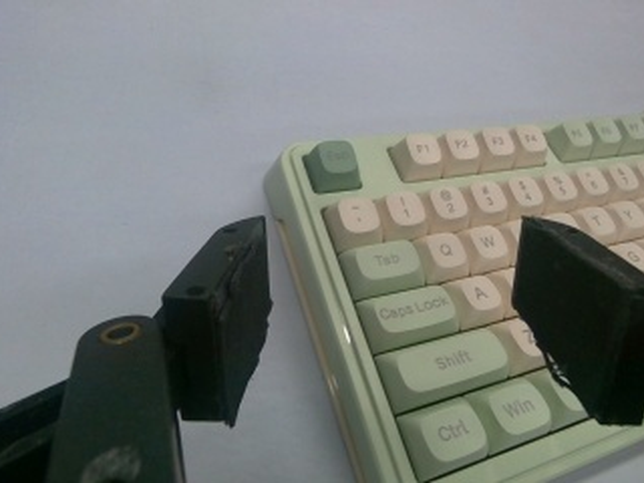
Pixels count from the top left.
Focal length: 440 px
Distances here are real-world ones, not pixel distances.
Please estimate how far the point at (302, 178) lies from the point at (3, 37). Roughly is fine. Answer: about 20 cm
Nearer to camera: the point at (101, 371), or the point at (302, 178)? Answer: the point at (101, 371)
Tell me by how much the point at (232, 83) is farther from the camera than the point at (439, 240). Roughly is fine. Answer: about 9 cm
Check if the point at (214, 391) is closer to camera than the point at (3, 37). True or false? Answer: true
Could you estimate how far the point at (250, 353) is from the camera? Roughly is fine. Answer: about 9 cm
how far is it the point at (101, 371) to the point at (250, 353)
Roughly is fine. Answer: about 3 cm
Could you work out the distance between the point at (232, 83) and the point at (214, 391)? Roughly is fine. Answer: about 21 cm
